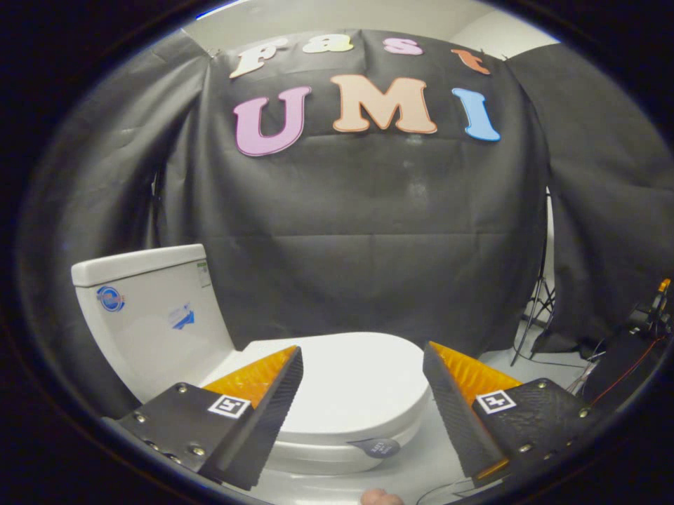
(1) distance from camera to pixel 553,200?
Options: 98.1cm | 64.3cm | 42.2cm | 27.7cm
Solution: 64.3cm
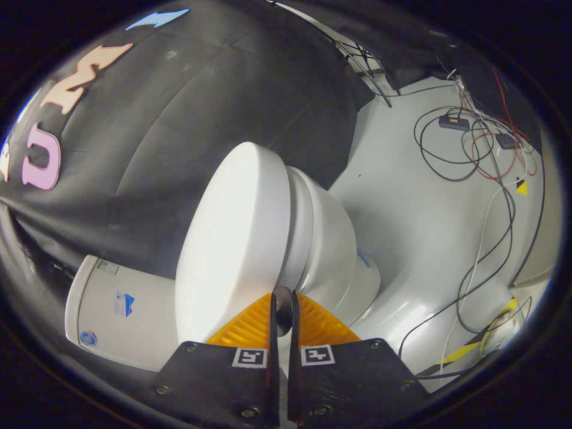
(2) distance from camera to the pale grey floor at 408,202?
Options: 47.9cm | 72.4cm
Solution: 47.9cm
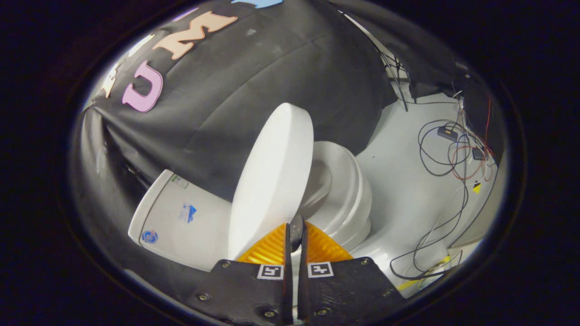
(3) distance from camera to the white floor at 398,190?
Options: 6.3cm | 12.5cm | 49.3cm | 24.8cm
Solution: 49.3cm
